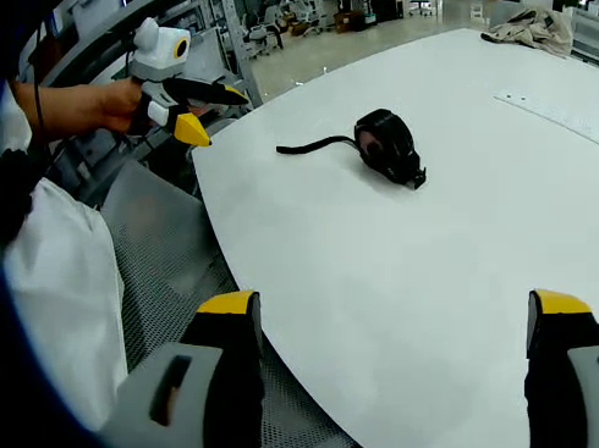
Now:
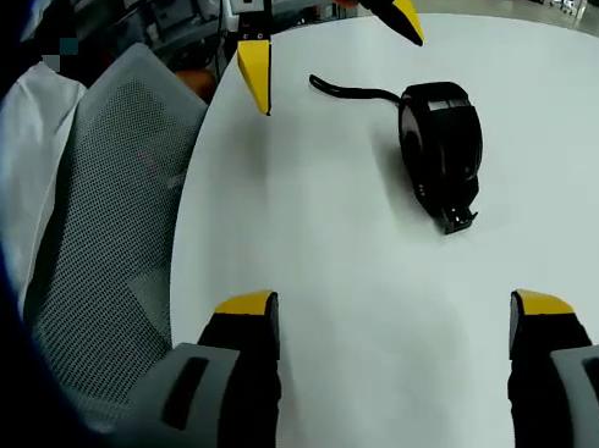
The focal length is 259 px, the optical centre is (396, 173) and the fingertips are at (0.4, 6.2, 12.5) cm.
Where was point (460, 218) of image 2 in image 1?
[417, 176]
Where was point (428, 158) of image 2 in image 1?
[387, 149]
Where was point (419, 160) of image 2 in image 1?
[382, 156]
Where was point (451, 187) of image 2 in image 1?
[404, 163]
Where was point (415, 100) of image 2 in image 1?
[366, 125]
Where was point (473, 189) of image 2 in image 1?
[416, 158]
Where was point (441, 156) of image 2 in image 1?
[394, 147]
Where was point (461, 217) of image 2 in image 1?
[418, 176]
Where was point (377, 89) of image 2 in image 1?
[327, 138]
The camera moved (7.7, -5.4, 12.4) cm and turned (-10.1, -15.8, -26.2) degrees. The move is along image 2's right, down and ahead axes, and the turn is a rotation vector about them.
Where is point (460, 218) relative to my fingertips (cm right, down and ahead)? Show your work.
Same point in image 1: (417, 176)
Lens distortion: small
Without the rotation = (417, 176) rotated by (10.1, 15.8, 26.2) degrees = (498, 157)
Shift in y = 157 - 218 = -61 px
Pixels from centre = 157 - 173 = -16 px
Depth = (focal length * move down - pixels from centre * move ahead) / shift = (259 * (-5.4) - (-16) * 12.4) / (-61) = (-1398.6 - (-198.4)) / (-61) = -1200.2 / (-61) = 19.7 cm
Right of the camera: about 5.1 cm
Down from the camera: about 3.5 cm
Offset = (right, down, depth) - fingertips = (5.1, 3.5, 19.7) - (0.4, 6.2, 12.5) = (4.7, -2.7, 7.2) cm
Between the fingers? no
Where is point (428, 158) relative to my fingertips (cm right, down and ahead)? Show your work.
Same point in image 1: (387, 149)
Lens distortion: small
Without the rotation = (387, 149) rotated by (10.1, 15.8, 26.2) degrees = (482, 117)
Shift in x = 482 - 428 = 54 px
Pixels from centre = 482 - 396 = 86 px
Depth = (focal length * move right - pixels from centre * move ahead) / shift = (259 * 7.7 - 86 * 12.4) / 54 = (1994.3 - 1066.4) / 54 = 927.9 / 54 = 17.2 cm
Right of the camera = (x - centre x) * depth / focal length = (428 - 396) * 17.2 / 259 = 2.1 cm
Down from the camera = (y - centre y) * depth / focal length = (158 - 173) * 17.2 / 259 = -1.0 cm
Offset = (right, down, depth) - fingertips = (2.1, -1.0, 17.2) - (0.4, 6.2, 12.5) = (1.7, -7.2, 4.7) cm
Between the fingers? no
